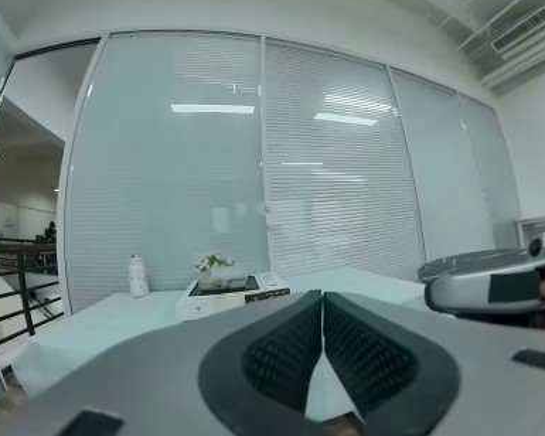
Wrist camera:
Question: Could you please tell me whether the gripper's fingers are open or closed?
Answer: The gripper's fingers look closed, with their tips together.

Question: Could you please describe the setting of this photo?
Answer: It looks like an indoor room with large glass panels fitted with blinds behind a pale table.

Question: If I'm looking through this camera, how far away is the distant stove at pixel (227, 292) (feet)? Number only.
Answer: 2.2

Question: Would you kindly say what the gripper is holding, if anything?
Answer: The gripper doesn't appear to be holding anything.

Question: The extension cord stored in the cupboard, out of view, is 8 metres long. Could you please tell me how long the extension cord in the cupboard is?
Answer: The extension cord is 8 metres long.

Question: Next, the distance between the spot at (515, 176) and the distant stove at pixel (227, 292). Use feet. Number only.
Answer: 11.9

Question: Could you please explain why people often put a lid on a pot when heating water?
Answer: A lid keeps heat and steam in, so the water boils sooner and less energy is used.

